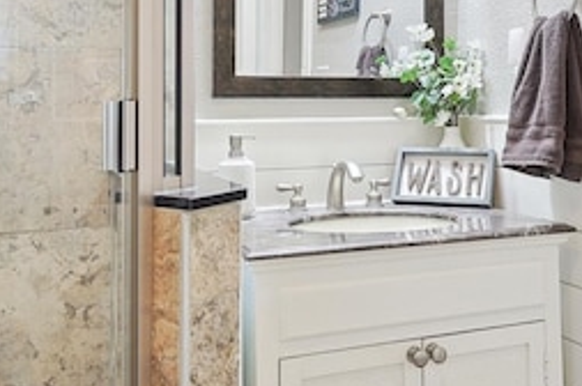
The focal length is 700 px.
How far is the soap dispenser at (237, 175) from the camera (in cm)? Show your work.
Opposite edges: (228, 137), (256, 205)
Actual size: about 17.0 cm
Apparent size = sqrt((256 - 228)^2 + (205 - 137)^2) = 74 px
Depth = focal length * actual size / apparent size = 700 * 17.0 / 74 = 160.8 cm
